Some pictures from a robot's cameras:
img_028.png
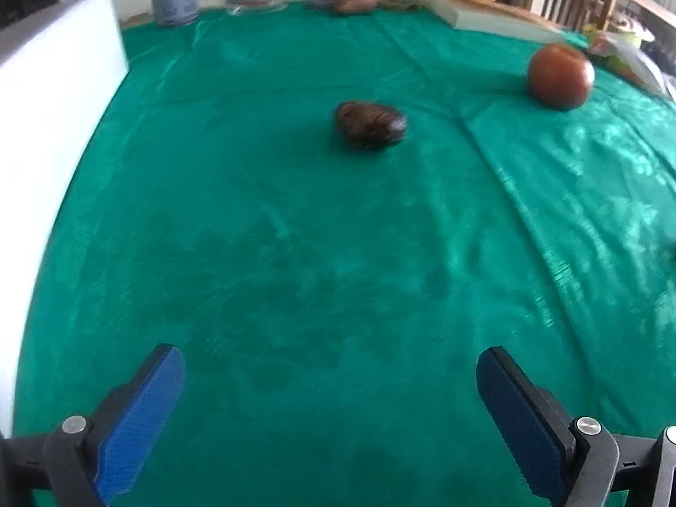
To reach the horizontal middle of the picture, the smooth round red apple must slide left.
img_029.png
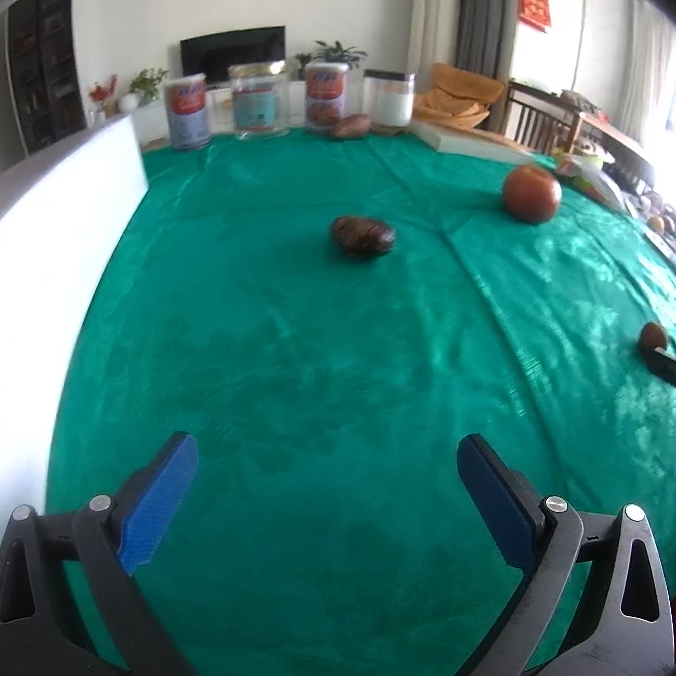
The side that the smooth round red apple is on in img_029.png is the right.
